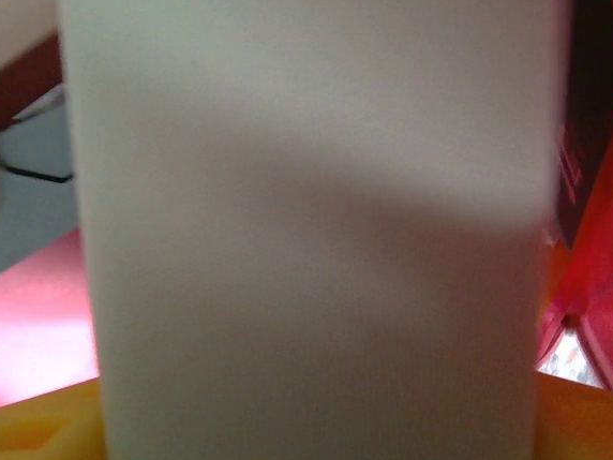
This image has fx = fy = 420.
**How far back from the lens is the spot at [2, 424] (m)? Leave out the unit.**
0.066

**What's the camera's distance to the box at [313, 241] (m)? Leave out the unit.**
0.056

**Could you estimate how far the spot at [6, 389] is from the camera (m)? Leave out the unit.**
0.158

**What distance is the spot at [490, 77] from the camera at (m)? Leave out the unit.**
0.052

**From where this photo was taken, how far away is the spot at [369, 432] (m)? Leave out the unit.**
0.060

